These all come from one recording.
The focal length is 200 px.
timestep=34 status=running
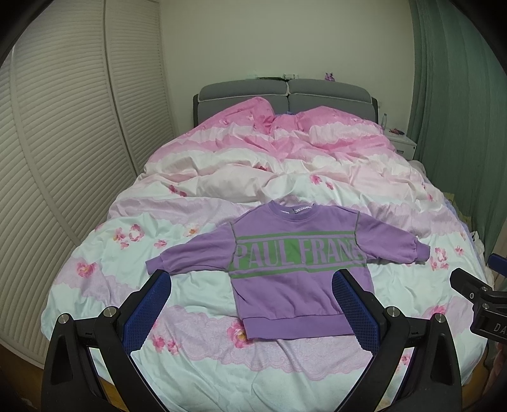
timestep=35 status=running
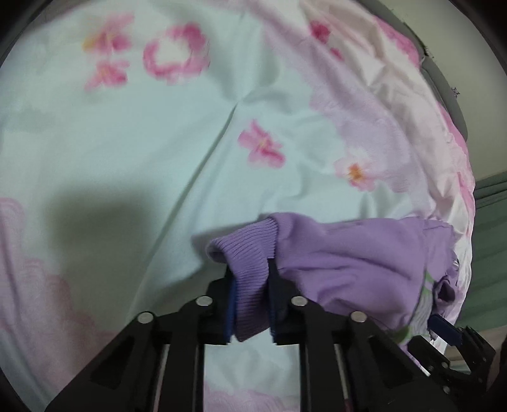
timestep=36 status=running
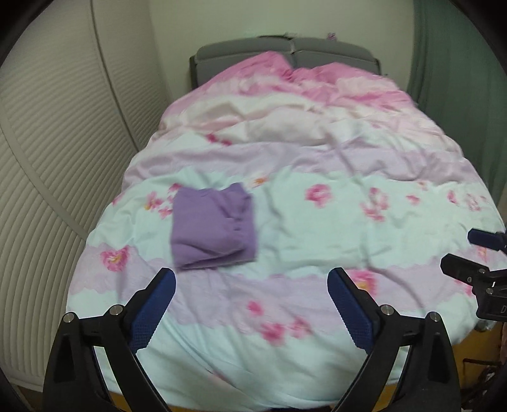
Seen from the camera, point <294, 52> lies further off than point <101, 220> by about 0.9 m.
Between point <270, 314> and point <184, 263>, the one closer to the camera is point <270, 314>.
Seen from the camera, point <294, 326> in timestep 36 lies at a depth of 0.3 m.
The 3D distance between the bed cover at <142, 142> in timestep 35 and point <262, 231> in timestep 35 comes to 0.1 m.
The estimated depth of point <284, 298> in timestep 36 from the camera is 0.3 m.
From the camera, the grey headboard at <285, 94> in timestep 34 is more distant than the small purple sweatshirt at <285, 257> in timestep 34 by 1.1 m.
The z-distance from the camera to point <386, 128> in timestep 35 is 0.2 m.
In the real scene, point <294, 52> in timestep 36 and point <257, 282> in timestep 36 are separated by 1.8 m, point to point.
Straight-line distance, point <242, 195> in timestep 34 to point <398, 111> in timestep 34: 2.3 m.
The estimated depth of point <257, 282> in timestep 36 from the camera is 0.4 m.
